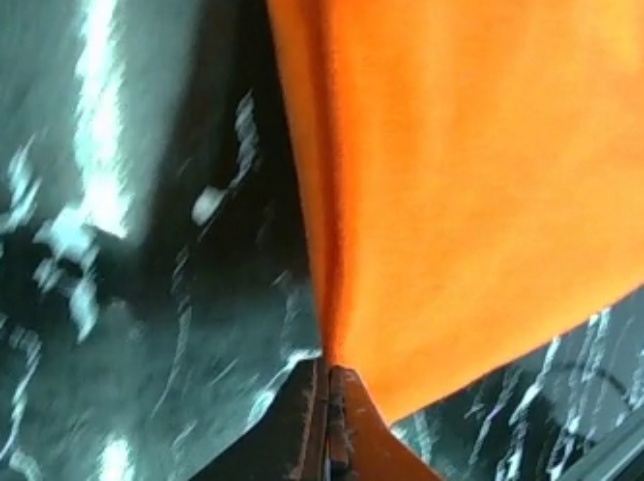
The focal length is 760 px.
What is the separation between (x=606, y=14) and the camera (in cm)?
21.8

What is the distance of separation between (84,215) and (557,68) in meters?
0.133

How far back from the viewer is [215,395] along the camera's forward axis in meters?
0.178

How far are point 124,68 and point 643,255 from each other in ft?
0.646

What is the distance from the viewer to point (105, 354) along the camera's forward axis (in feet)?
0.494

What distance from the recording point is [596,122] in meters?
0.222

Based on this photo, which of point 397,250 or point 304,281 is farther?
point 304,281

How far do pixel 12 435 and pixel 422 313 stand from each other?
0.091 metres

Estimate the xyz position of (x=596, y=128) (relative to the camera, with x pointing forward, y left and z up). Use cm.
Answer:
(22.3, -8.1, 3.3)

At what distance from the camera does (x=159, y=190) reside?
14.8cm

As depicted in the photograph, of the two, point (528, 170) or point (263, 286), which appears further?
point (528, 170)

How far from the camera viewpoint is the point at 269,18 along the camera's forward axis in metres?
0.154

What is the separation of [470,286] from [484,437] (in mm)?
142

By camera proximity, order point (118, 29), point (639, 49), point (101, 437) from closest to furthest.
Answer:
point (118, 29)
point (101, 437)
point (639, 49)

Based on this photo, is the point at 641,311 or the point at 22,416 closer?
the point at 22,416

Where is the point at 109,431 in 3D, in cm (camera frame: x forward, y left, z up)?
(15.8, 4.5, -4.1)

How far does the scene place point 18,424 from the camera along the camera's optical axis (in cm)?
14.1

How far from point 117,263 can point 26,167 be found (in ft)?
0.089

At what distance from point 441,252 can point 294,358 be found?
49 mm

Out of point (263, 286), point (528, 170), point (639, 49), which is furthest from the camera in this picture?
point (639, 49)

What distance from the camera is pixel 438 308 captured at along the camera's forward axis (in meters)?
0.180

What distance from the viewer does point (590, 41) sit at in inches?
8.44

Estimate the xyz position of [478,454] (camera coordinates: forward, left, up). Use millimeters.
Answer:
(311, -66, -90)
